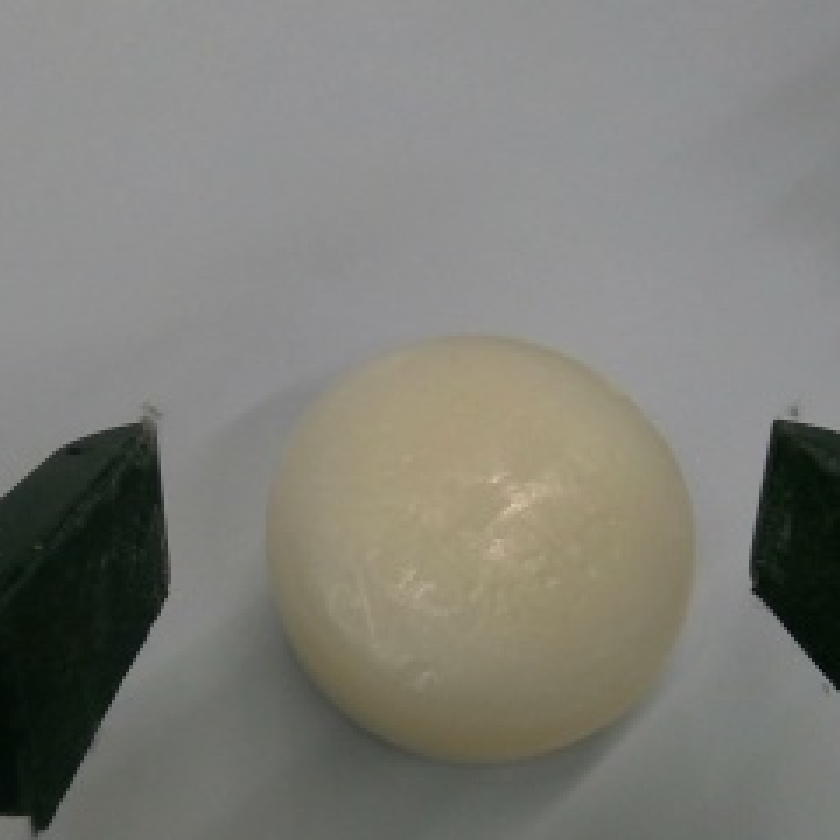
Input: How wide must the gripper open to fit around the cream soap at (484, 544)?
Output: 67 millimeters.
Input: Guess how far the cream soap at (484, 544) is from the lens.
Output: 106 millimeters.
